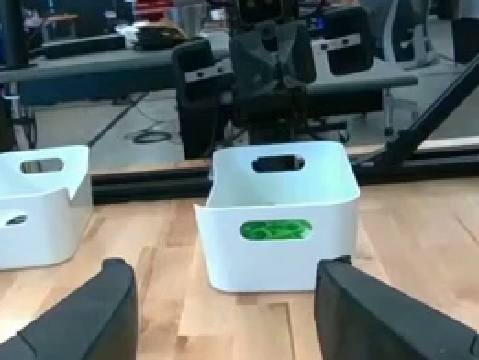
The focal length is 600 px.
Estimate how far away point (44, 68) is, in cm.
116.5
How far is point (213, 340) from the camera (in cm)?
44.9
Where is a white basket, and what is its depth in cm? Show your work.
Pixel: (281, 267)
Edge pixels: (197, 217), (356, 217)
Span in the image = 356 - 197 = 159 px
Physical span ≈ 12.9 cm
Distance from the camera = focal length · physical span / span in the image = 600 · 12.9 / 159 = 48.7 cm
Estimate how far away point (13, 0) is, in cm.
112.6
